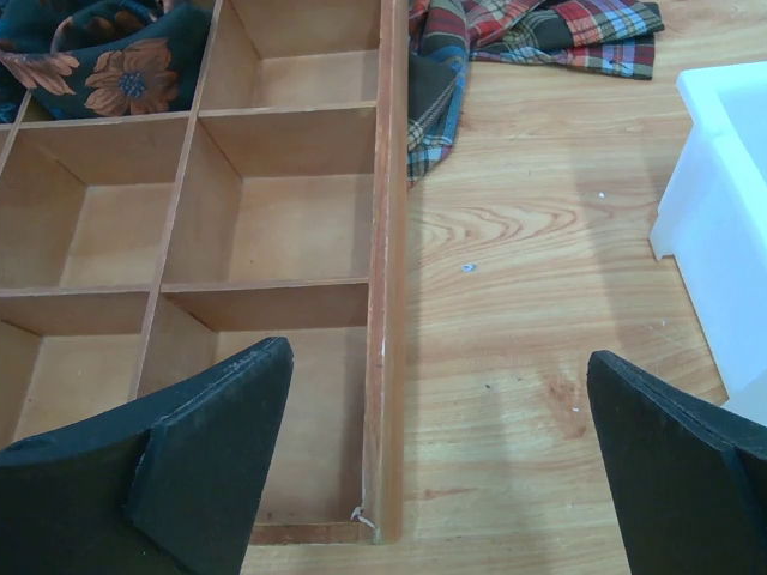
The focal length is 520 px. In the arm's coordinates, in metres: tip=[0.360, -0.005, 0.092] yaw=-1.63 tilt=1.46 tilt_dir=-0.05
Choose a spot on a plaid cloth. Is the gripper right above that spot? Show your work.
Plaid cloth: pixel (586, 35)
Where the gripper would land: (458, 441)
Offset right in the image ≈ 0.083 m
Offset up in the image ≈ 0.249 m
Image right, in the arm's axes = (cos(yaw), sin(yaw)) = (cos(-1.63), sin(-1.63)) = (-0.059, -0.998)
Image up, in the arm's axes = (-sin(yaw), cos(yaw)) = (0.998, -0.059)
Move = offset right × image right + offset up × image up = 0.083 × (-0.059, -0.998) + 0.249 × (0.998, -0.059) = (0.244, -0.098) m
Goal = tip + move = (0.360, -0.005) + (0.244, -0.098) = (0.604, -0.103) m
Distance to move = √(0.244² + (-0.098)²) = 0.263 m
Lined up (within 0.02 m)? 0.263 ≥ 0.02, so no
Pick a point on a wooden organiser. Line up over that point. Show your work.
Wooden organiser: pixel (145, 240)
Where the gripper would land: (458, 441)
Offset right in the image ≈ -0.155 m
Offset up in the image ≈ 0.095 m
Image right, in the arm's axes = (cos(yaw), sin(yaw)) = (cos(-1.63), sin(-1.63)) = (-0.059, -0.998)
Image up, in the arm's axes = (-sin(yaw), cos(yaw)) = (0.998, -0.059)
Move = offset right × image right + offset up × image up = -0.155 × (-0.059, -0.998) + 0.095 × (0.998, -0.059) = (0.104, 0.149) m
Goal = tip + move = (0.360, -0.005) + (0.104, 0.149) = (0.464, 0.144) m
Distance to move = √(0.104² + 0.149²) = 0.182 m
Lined up already (within 0.02 m)? 0.182 ≥ 0.02, so no
